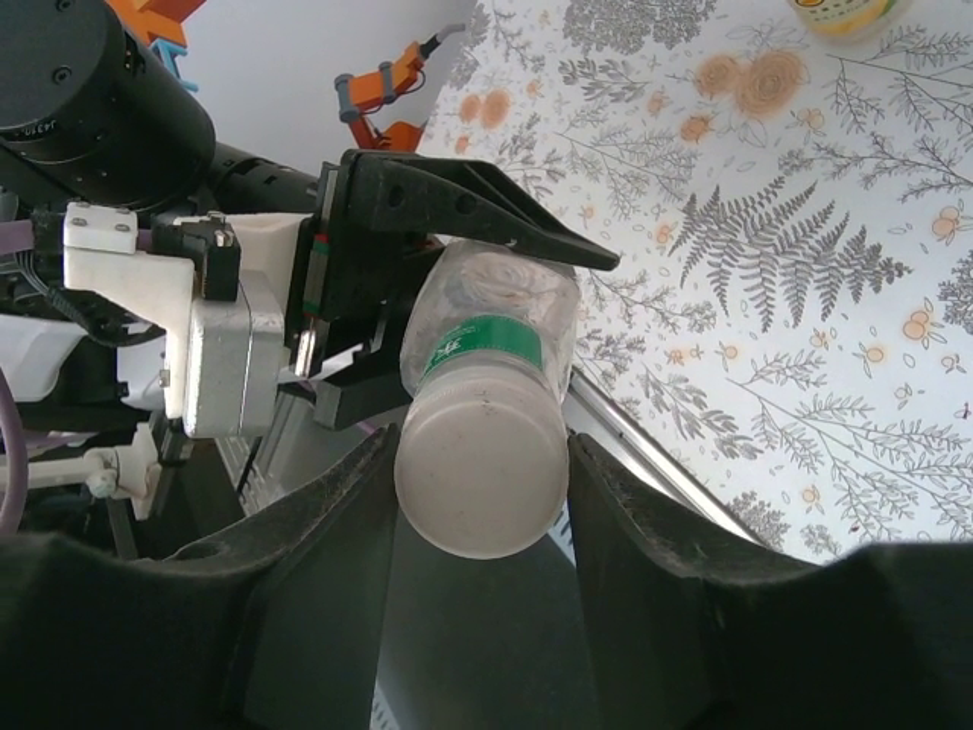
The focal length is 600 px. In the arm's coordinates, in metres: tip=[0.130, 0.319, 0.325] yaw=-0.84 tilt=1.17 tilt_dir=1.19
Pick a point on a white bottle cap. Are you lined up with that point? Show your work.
White bottle cap: pixel (482, 476)
Going straight down, the gripper lands at: (858, 432)
Gap right in the picture ≈ 0.013 m (as if seen from straight overhead; perspective puts the point's pixel left of the landing spot)
Gap up in the picture ≈ -0.008 m
Picture right, in the arm's axes = (cos(yaw), sin(yaw)) = (cos(-0.84), sin(-0.84)) = (0.667, -0.745)
Picture up, in the arm's axes = (-sin(yaw), cos(yaw)) = (0.745, 0.667)
Move = gap right × picture right + gap up × picture up = 0.013 × (0.667, -0.745) + (-0.008) × (0.745, 0.667) = (0.003, -0.015) m
Goal = tip + move = (0.130, 0.319) + (0.003, -0.015) = (0.133, 0.304) m
Length of the move = √(0.003² + (-0.015)²) = 0.015 m
Lined up (within 0.02 m)? 0.015 < 0.02, so yes
